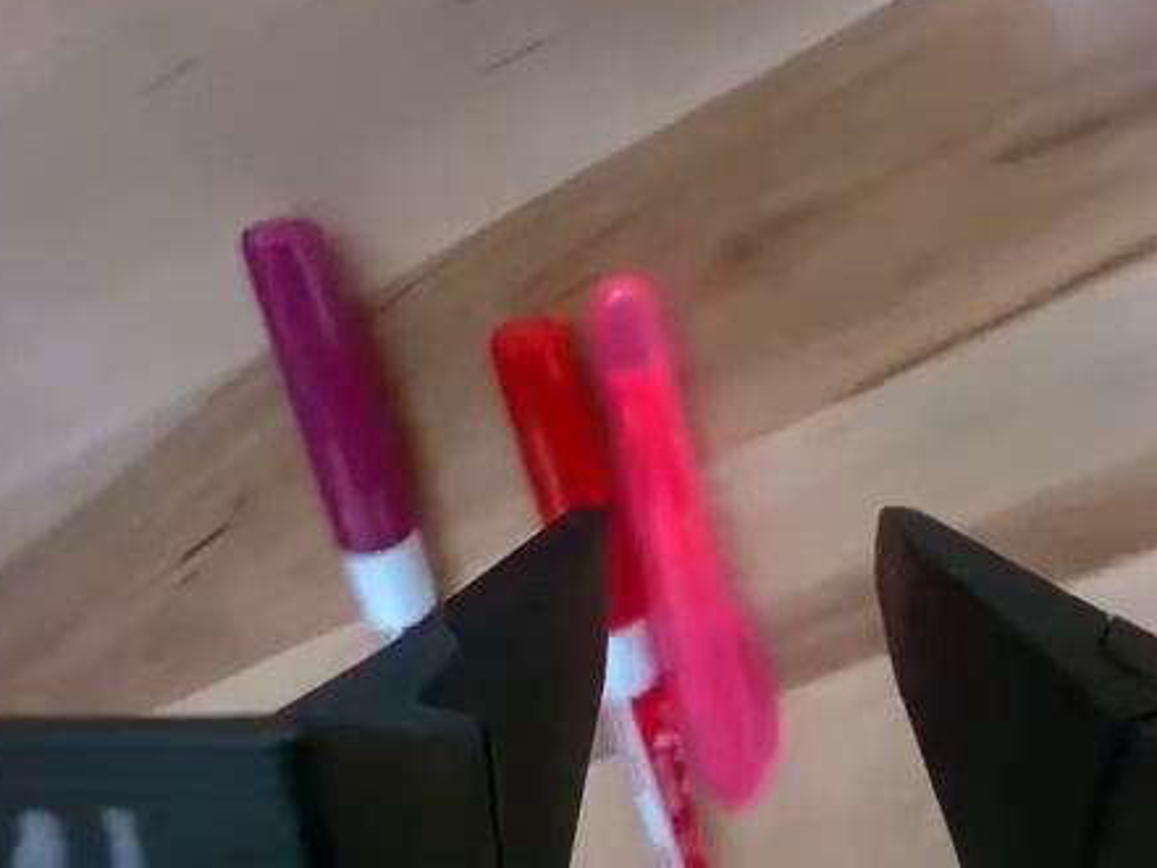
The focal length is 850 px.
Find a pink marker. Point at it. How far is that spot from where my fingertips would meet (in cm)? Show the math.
Where the fingertips would meet: at (758, 551), depth: about 11.0 cm
Pink marker: at (321, 344), depth: about 11.4 cm
Forward = object depth - fingertip depth = 11.4 - 11.0 = 0.4 cm
Right of the fingertips: about -5.8 cm
Down from the fingertips: about -2.7 cm
Straight-line distance = sqrt(forward^2 + right^2 + down^2) = sqrt(0.4^2 + (-5.8)^2 + (-2.7)^2) = 6.4 cm
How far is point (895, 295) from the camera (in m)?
0.115
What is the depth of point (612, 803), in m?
0.154
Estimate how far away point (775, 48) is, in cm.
10.3
